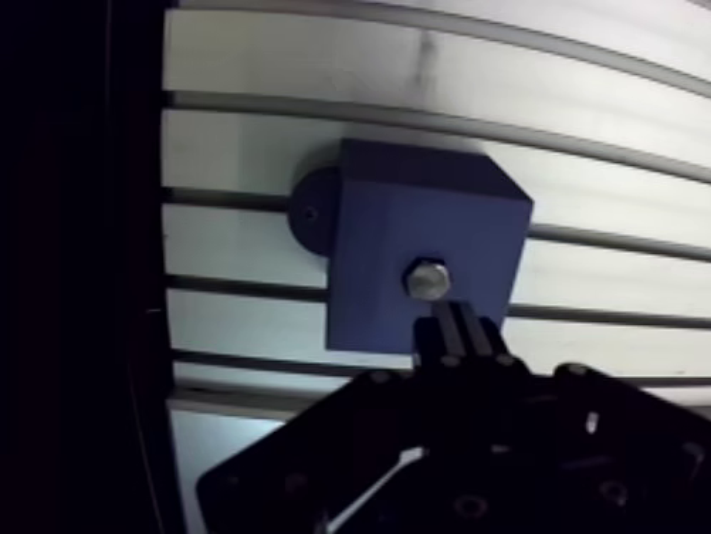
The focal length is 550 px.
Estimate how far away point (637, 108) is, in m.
0.254
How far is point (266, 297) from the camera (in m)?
0.299
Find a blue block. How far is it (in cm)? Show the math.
Pixel: (433, 205)
Endpoints: (334, 243), (518, 262)
Span in the image = √((518 − 334)² + (262 − 243)²) = 185 px
Actual span ≈ 7.4 cm
Distance = focal length × actual span / span in the image = 550 × 7.4 / 185 = 22.0 cm
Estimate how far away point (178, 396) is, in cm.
31.9
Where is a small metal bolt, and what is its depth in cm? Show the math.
Pixel: (427, 279)
Endpoints: (405, 280), (450, 280)
Span in the image = 450 − 405 = 45 px
Actual span ≈ 1.8 cm
Distance = focal length × actual span / span in the image = 550 × 1.8 / 45 = 22.0 cm
